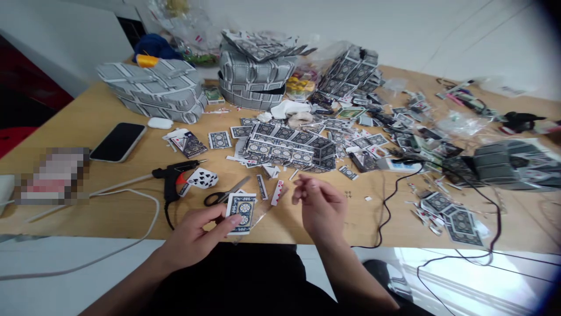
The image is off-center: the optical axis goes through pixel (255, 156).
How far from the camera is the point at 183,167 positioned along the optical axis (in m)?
0.332

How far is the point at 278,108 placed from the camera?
0.481 m

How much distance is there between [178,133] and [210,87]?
0.273m

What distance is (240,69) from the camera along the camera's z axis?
1.108 feet

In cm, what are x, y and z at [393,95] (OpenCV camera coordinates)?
(69.4, -41.1, 69.1)

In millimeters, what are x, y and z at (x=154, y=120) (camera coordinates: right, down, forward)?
(-298, -145, 401)

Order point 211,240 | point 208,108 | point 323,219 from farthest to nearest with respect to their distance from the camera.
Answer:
point 208,108
point 323,219
point 211,240

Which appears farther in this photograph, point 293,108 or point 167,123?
point 293,108

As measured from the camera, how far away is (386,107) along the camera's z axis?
650 millimetres

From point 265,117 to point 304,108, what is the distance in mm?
154

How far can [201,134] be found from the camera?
0.410 metres

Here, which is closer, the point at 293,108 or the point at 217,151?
the point at 217,151

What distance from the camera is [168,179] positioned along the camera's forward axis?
12.31 inches

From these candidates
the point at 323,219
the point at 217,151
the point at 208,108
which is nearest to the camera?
the point at 323,219

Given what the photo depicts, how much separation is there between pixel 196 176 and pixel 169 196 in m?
0.079

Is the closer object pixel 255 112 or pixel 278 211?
pixel 278 211

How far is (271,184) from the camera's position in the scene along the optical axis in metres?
0.370

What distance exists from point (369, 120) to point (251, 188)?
0.605 meters

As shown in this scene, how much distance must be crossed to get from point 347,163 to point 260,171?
0.298 metres

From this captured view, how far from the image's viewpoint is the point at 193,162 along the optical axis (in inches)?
13.48

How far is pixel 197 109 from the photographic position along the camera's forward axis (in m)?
0.399

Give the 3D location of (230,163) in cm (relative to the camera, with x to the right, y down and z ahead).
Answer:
(-7.2, 2.1, 38.4)

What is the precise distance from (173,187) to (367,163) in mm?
567
